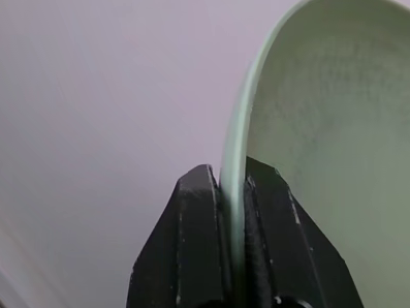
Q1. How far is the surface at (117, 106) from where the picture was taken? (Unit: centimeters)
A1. approx. 89.3cm

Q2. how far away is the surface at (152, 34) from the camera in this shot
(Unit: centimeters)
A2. approx. 78.0cm

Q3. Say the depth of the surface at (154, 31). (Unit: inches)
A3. approx. 30.6in

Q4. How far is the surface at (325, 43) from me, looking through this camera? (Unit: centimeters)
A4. approx. 14.6cm

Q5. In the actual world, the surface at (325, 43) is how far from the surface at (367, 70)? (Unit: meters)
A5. approx. 0.029m

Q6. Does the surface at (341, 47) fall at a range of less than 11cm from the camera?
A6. no

